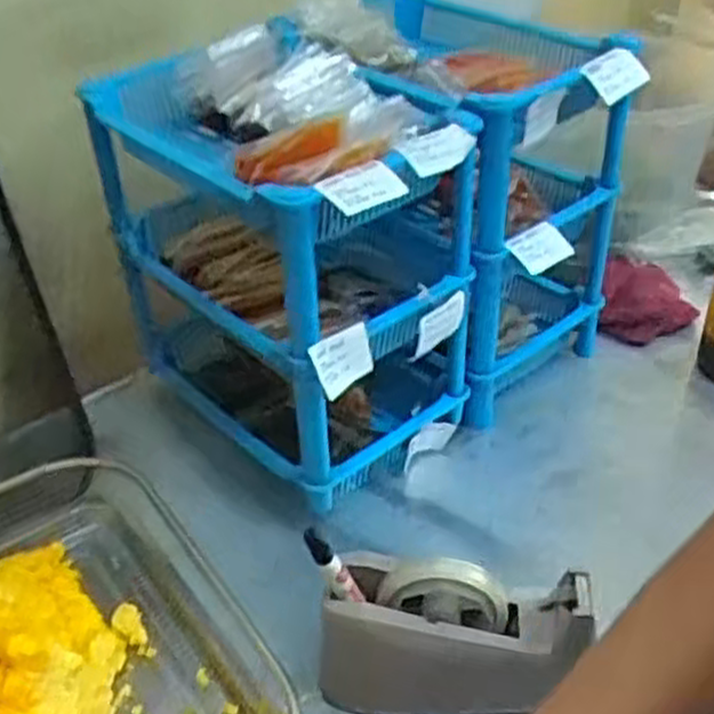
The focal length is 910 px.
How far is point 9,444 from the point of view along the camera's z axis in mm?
1062

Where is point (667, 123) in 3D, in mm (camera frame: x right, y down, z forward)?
(343, -257, 1002)

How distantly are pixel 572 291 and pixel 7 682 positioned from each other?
66.8 cm

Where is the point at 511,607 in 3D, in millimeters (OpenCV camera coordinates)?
(111, 179, 647)

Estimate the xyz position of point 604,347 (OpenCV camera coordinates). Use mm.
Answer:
(264, -10, 965)

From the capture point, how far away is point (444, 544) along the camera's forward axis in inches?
32.50

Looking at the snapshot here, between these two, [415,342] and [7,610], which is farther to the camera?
[415,342]

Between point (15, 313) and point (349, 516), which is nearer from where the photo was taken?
point (349, 516)

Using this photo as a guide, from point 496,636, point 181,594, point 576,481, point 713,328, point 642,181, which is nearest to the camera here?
point 496,636

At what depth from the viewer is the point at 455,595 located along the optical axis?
2.077 ft

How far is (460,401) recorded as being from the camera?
2.803 feet

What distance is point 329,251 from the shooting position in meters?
0.779

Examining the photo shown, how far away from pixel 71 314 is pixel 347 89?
1.273 feet

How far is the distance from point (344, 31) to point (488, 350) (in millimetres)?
344

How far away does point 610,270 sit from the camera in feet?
3.356

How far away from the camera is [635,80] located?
0.809 metres

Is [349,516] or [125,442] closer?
[349,516]

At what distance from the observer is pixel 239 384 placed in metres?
0.897

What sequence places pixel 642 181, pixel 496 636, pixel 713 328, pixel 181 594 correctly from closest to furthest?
pixel 496 636
pixel 181 594
pixel 713 328
pixel 642 181

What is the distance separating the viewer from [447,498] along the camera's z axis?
2.750ft

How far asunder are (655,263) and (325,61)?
492 millimetres

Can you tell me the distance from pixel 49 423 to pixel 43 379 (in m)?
0.049

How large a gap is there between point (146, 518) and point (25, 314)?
0.299m
